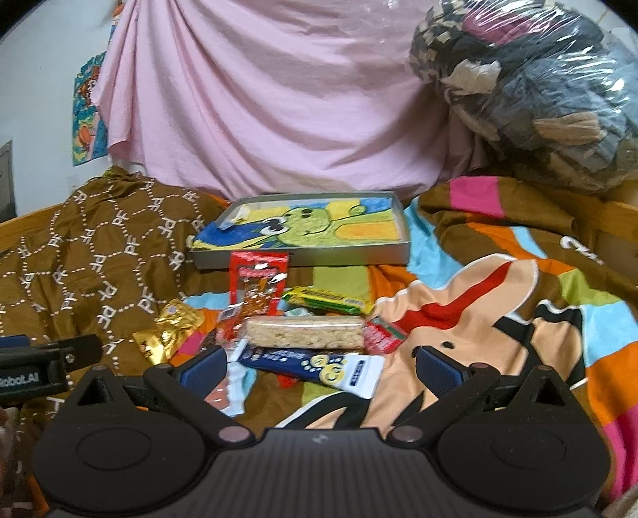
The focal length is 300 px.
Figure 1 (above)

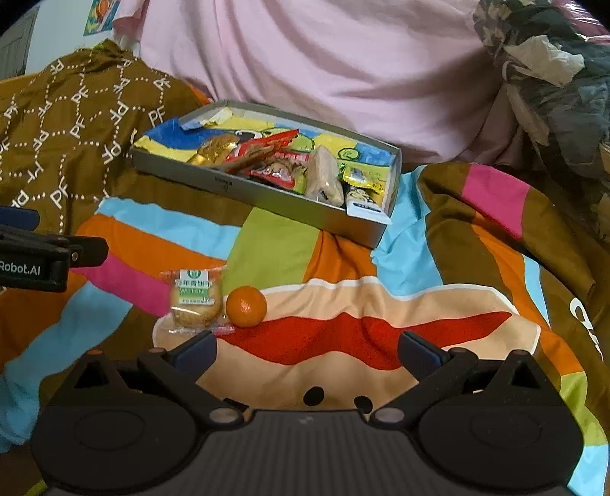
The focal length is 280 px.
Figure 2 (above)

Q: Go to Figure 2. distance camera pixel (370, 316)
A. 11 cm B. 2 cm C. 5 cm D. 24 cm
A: D.
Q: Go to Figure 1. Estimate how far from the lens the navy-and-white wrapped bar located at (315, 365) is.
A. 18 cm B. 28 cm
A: B.
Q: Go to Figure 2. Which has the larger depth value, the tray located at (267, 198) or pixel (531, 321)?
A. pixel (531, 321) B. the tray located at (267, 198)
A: B.
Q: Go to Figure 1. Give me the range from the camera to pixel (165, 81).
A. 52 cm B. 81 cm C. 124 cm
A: A.
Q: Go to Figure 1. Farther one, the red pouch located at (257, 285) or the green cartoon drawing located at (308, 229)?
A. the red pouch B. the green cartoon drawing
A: B.
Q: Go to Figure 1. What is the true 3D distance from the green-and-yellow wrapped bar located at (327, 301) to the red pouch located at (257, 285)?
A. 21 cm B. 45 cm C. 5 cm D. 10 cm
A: D.
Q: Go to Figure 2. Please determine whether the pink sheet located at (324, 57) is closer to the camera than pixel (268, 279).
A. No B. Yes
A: A.
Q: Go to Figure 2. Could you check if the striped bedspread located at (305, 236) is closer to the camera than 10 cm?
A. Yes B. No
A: B.
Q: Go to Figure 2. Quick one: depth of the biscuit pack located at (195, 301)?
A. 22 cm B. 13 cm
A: A.
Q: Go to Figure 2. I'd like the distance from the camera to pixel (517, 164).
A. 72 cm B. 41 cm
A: B.
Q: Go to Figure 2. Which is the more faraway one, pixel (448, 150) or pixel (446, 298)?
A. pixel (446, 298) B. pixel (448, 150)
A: B.
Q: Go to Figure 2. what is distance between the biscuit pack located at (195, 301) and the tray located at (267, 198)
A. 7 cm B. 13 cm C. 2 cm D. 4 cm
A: B.
